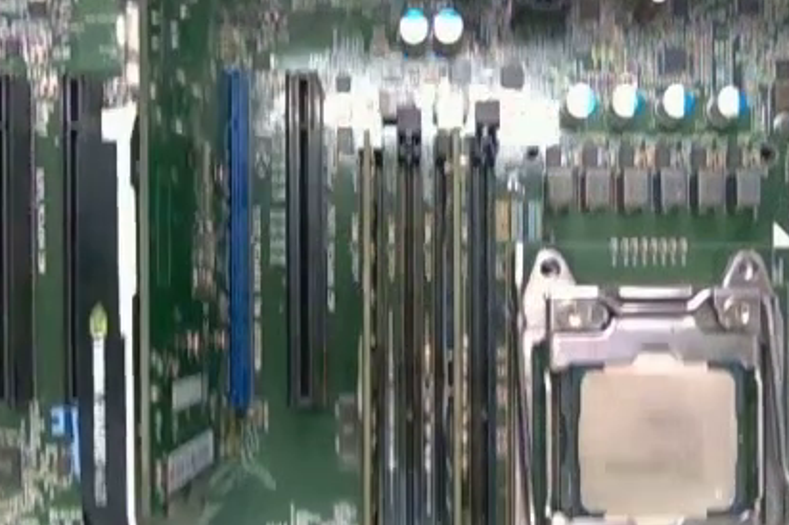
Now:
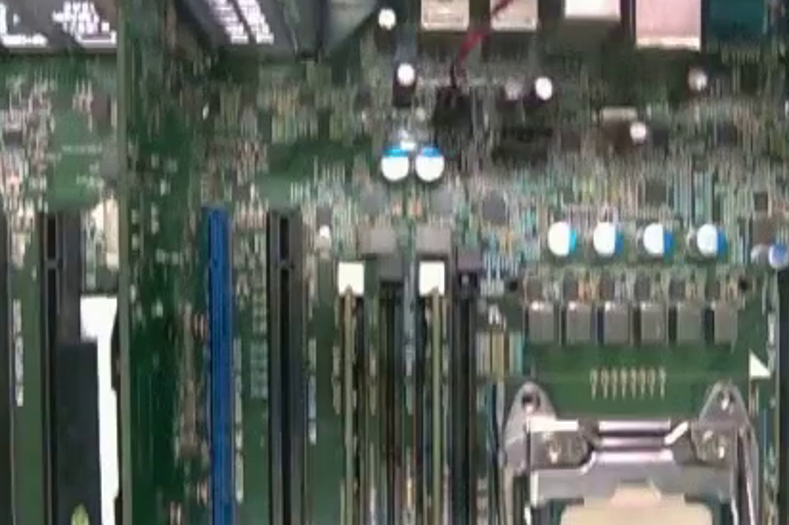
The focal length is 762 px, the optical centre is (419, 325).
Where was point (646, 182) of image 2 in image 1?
[666, 50]
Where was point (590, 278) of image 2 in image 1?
[610, 146]
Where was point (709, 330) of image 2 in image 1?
[731, 197]
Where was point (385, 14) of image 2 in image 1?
out of view
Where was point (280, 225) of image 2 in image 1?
[299, 87]
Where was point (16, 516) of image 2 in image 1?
[37, 383]
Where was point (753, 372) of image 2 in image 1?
[777, 243]
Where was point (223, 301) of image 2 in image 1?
[243, 165]
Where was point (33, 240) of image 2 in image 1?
[56, 107]
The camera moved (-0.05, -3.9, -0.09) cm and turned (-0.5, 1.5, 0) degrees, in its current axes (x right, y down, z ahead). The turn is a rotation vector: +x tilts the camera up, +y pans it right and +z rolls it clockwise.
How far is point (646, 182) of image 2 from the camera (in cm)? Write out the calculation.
Same point in image 1: (666, 50)
Lens distortion: small
With the camera's turn undone = (666, 50) rotated by (0.5, -1.5, 0) degrees = (645, 45)
Parallax in y = 45 - 182 = -137 px
Pixels from centre = 45 - 325 = -280 px
Depth = (focal length × move down - pixels from centre × move ahead) / parallax = (762 × (-3.9) - (-280) × (-0.09)) / (-137) = (-2971.8 - 25.2) / (-137) = -2997 / (-137) = 21.9 cm
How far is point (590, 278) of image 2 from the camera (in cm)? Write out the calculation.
Same point in image 1: (610, 146)
Lens distortion: small
With the camera's turn undone = (610, 146) rotated by (0.5, -1.5, 0) degrees = (589, 140)
Parallax in y = 140 - 278 = -138 px
Pixels from centre = 140 - 325 = -185 px
Depth = (focal length × move down - pixels from centre × move ahead) / parallax = (762 × (-3.9) - (-185) × (-0.09)) / (-138) = (-2971.8 - 16.65) / (-138) = -2988.45 / (-138) = 21.7 cm
